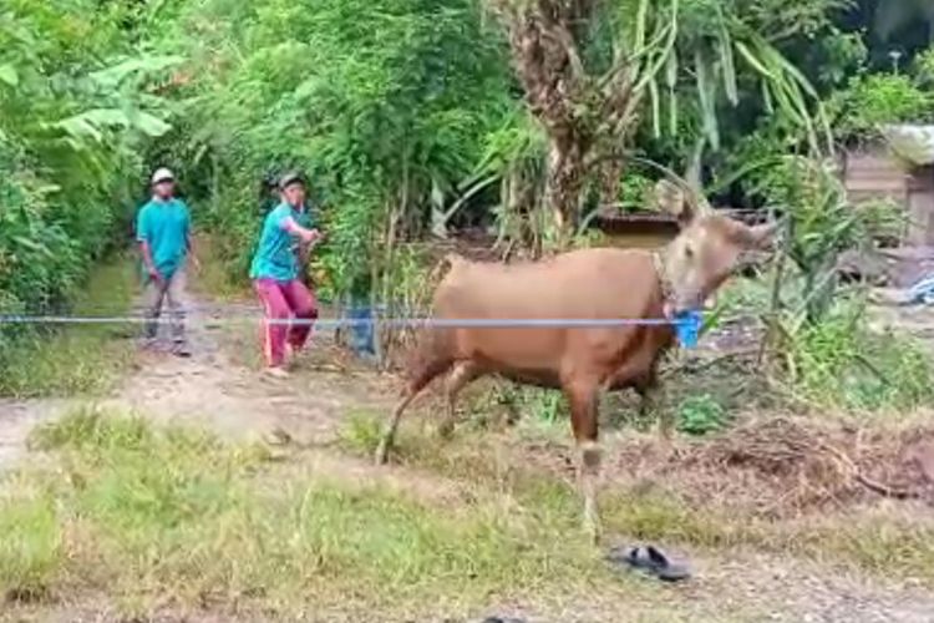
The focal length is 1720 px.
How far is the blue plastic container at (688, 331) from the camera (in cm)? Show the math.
Opposite edges: (688, 310), (688, 349)
Physical size ≈ 18.7 cm
Size in the image = 349 - 310 = 39 px
Distance = focal length · physical size / size in the image = 1720 · 18.7 / 39 = 824.7 cm
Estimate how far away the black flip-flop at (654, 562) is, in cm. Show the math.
Opposite edges: (614, 550), (689, 577)
Physical size ≈ 33.4 cm
Size in the image = √((689 - 614)² + (577 - 550)²) = 80 px
Distance = focal length · physical size / size in the image = 1720 · 33.4 / 80 = 718.1 cm
